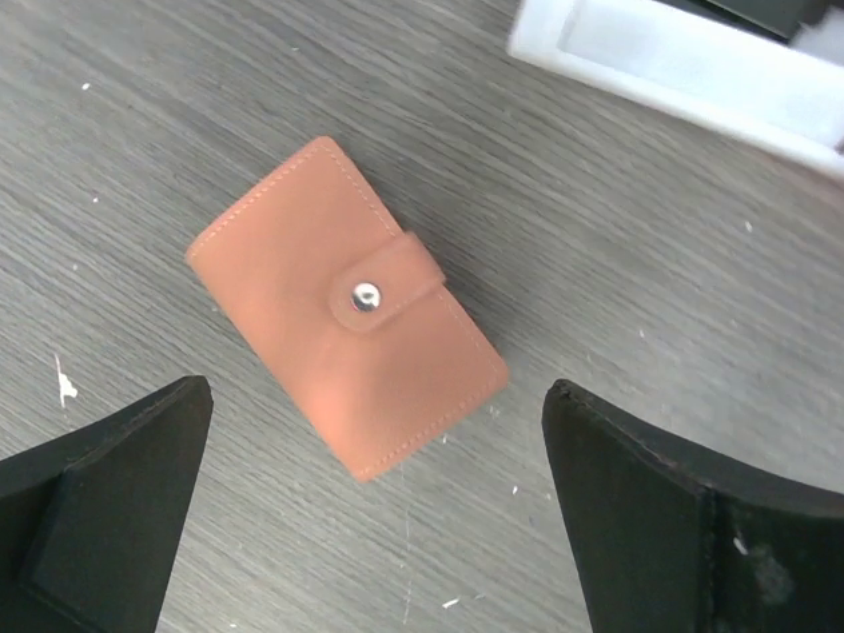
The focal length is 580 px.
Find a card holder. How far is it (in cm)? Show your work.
Position in the image: (325, 282)
Opposite edges: (253, 190), (443, 431)
Size in pixels = √((443 - 253)² + (431 - 190)²) = 307 px
True size ≈ 10.3 cm
Distance = focal length × true size / size in pixels = 580 × 10.3 / 307 = 19.5 cm
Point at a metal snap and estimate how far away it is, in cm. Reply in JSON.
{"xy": [363, 295], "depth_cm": 18.9}
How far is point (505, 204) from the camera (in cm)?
21.7
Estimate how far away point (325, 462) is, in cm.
24.1
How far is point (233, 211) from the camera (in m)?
0.194
